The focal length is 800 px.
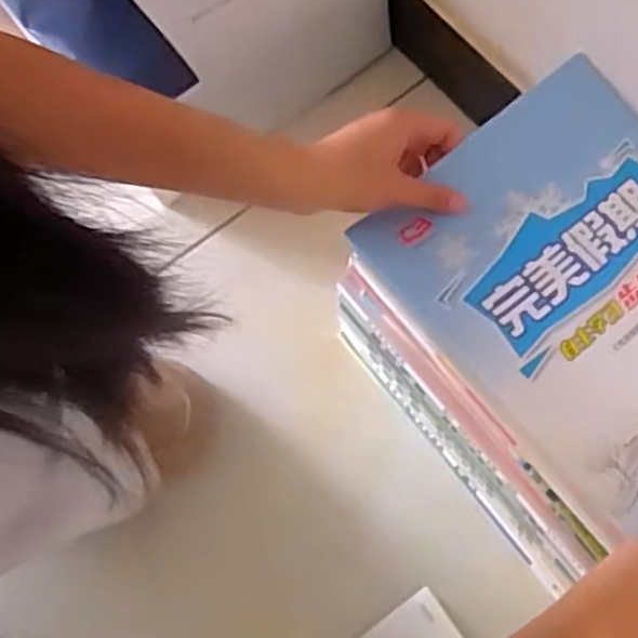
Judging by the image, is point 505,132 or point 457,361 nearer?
point 457,361

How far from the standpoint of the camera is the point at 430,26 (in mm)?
653

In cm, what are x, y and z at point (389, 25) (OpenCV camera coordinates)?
(6.6, -26.5, 71.2)

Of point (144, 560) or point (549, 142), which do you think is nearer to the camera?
point (549, 142)

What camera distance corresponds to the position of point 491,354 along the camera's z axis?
1.520 ft

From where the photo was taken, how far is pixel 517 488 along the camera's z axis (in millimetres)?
476

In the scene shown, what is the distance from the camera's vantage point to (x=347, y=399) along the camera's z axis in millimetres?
667

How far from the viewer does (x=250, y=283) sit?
69.4cm

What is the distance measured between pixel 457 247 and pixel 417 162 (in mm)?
65

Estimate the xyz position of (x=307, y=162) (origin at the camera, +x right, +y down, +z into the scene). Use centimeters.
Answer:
(-0.4, -9.1, 46.4)

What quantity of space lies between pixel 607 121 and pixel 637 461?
0.227m

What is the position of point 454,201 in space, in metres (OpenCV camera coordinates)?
(0.088, -0.076, 0.504)

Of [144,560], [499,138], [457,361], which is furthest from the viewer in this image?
[144,560]

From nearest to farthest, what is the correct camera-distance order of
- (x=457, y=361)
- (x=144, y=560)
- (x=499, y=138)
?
(x=457, y=361) → (x=499, y=138) → (x=144, y=560)

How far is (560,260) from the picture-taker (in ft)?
1.605

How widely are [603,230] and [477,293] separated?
9.6 cm

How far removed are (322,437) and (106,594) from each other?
0.202 m

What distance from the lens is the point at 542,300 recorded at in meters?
0.481

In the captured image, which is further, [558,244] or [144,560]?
[144,560]

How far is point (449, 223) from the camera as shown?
502mm

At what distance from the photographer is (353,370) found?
66.8 centimetres

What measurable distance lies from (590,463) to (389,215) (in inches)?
7.71

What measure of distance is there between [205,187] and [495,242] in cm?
17.9
